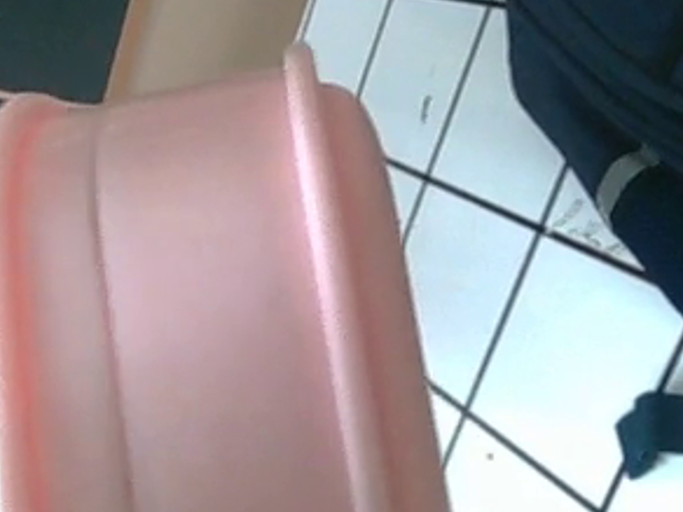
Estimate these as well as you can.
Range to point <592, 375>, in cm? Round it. Approx. 42 centimeters
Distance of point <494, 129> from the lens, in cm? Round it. Approx. 50 centimeters
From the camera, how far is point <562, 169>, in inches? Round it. Approx. 18 inches
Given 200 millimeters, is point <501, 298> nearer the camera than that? Nope
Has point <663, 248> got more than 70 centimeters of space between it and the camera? Nope
